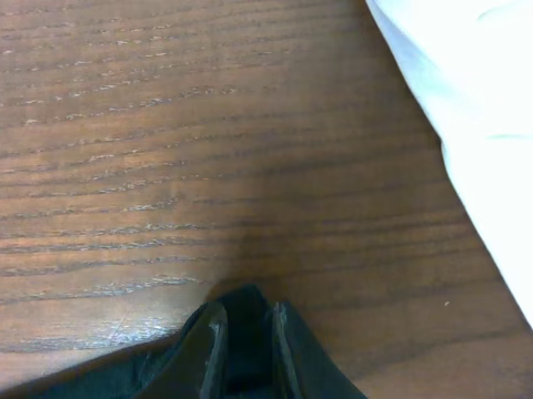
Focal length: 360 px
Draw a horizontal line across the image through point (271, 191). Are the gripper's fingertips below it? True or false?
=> True.
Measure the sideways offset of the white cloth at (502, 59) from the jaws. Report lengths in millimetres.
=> 86 mm right.
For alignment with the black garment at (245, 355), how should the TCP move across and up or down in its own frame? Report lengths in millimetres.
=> 1 mm left / 31 mm down.
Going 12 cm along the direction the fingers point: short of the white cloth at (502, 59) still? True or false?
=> False.
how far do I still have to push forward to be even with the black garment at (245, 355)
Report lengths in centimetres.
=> 1.9 cm.
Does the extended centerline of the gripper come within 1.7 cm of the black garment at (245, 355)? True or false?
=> False.
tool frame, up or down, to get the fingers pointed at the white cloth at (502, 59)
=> Up.
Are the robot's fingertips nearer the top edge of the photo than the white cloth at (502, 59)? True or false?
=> False.
